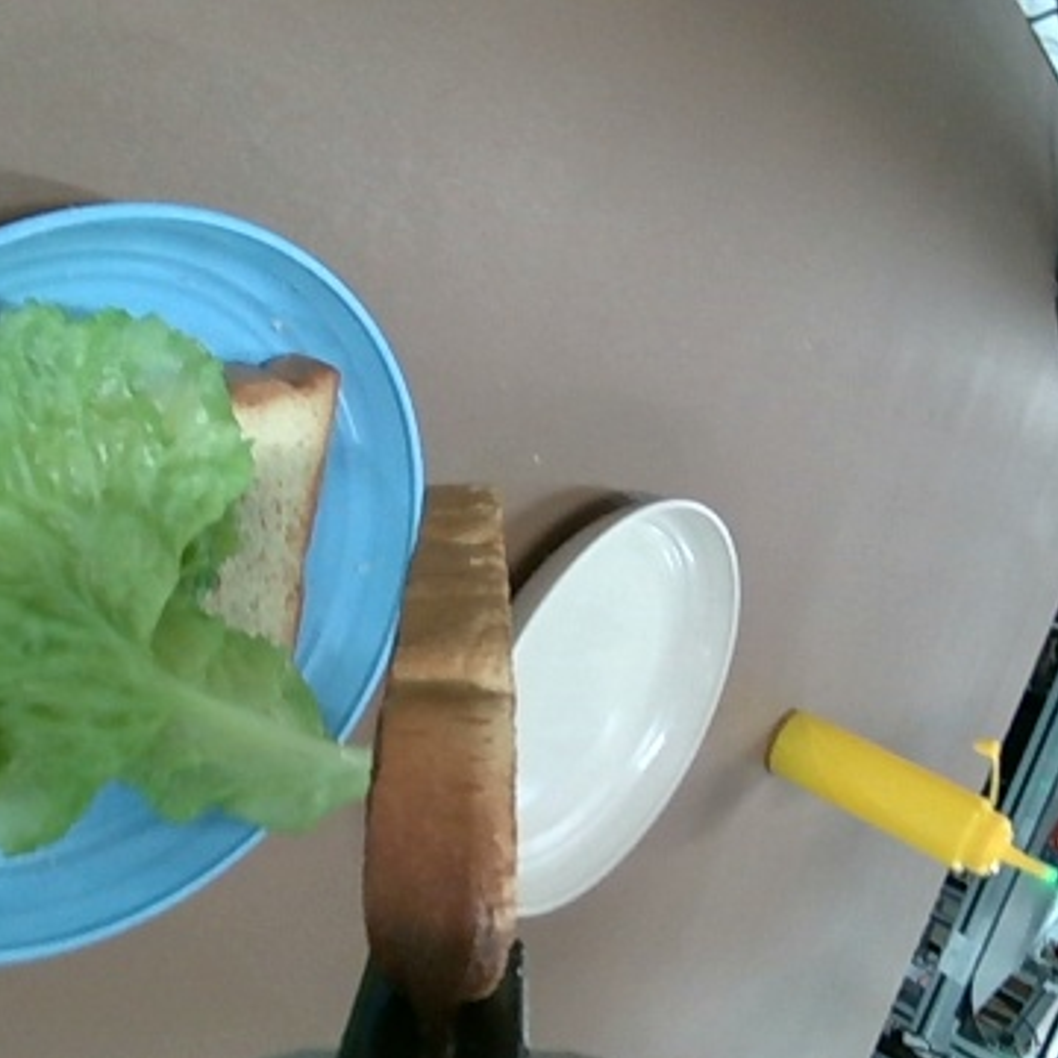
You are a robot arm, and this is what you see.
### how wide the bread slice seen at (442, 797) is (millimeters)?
17mm.

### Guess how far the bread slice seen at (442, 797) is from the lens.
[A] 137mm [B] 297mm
A

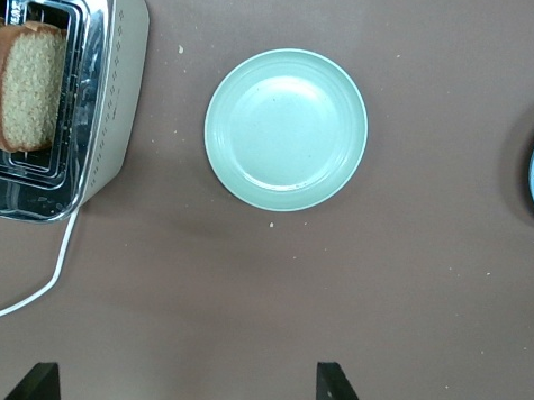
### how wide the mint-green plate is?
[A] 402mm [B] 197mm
B

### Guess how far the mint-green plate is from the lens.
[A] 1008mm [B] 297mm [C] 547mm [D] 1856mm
C

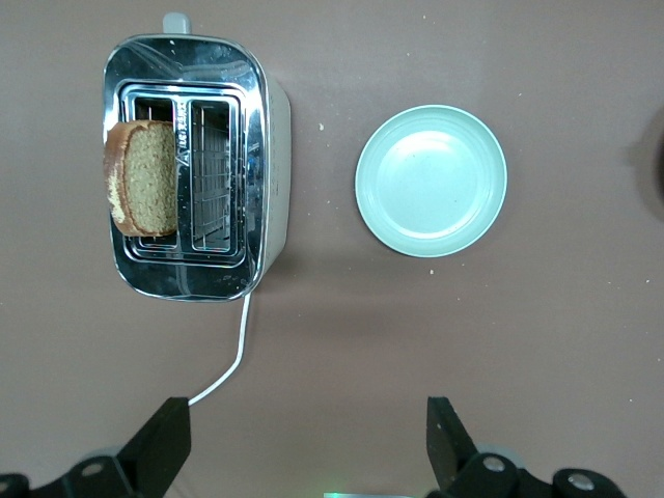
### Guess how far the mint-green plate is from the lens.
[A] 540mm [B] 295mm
A

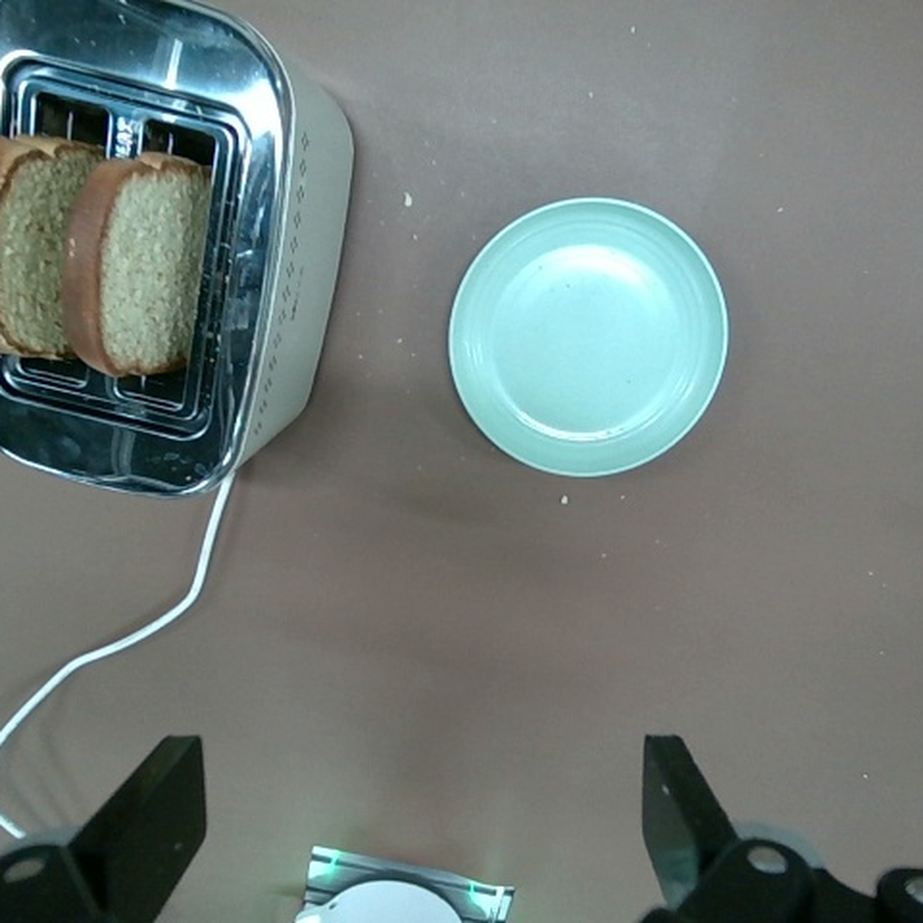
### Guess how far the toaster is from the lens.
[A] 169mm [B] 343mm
B

